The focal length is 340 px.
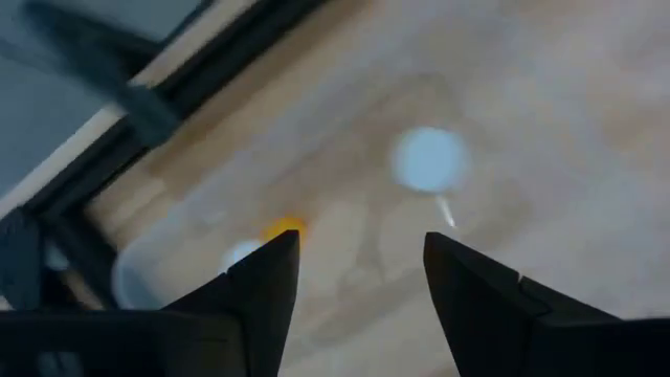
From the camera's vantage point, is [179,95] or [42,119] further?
[42,119]

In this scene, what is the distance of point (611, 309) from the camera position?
0.667 feet

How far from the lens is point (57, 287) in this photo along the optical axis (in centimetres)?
24.1

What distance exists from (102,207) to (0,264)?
0.070 metres

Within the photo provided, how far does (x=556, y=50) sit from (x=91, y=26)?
0.257 metres

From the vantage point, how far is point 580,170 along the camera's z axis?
0.191 meters

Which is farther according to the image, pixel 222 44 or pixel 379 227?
pixel 379 227

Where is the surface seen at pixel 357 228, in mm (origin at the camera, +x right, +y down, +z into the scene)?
(12, 24, 213)

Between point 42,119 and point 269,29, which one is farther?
point 42,119

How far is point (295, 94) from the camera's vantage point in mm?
203

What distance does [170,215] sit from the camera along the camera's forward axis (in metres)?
0.228

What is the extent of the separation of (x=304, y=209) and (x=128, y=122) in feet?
0.381

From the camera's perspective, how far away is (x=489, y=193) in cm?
19.9

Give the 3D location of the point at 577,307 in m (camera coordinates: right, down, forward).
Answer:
(0.044, 0.021, 0.061)

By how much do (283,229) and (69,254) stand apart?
0.477 feet

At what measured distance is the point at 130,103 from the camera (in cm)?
18.8

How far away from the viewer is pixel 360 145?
204mm
